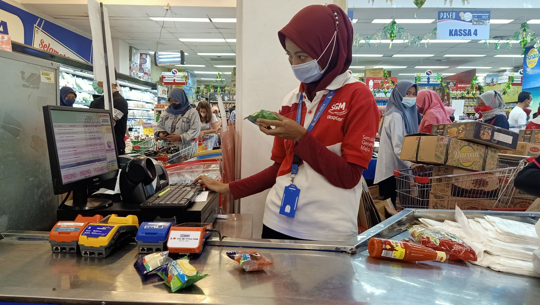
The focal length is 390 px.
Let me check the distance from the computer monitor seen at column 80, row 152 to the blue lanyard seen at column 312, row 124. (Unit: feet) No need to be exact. 3 feet.
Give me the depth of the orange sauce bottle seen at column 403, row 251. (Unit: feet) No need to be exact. 4 feet.
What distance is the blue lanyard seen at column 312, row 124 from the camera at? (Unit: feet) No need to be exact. 5 feet.
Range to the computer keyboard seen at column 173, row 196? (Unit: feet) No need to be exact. 4 feet.
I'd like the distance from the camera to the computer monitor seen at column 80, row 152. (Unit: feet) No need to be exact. 4 feet.
